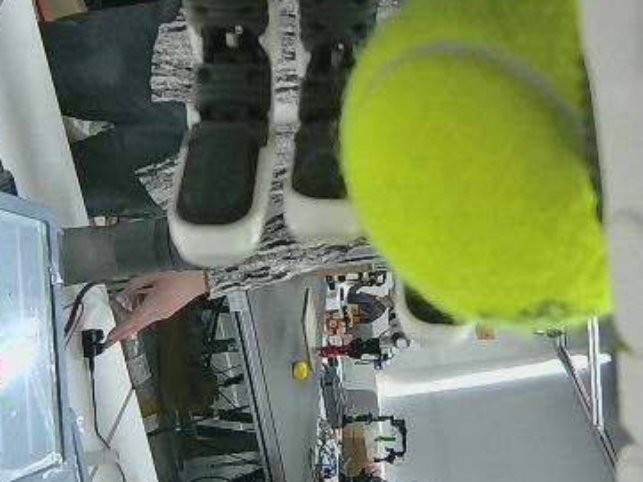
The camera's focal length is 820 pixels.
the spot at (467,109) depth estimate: 103 mm.
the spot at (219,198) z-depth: 177 mm.
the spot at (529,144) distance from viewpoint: 101 mm.
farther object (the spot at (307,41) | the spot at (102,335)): The spot at (102,335).
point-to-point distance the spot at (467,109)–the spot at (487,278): 23 mm.
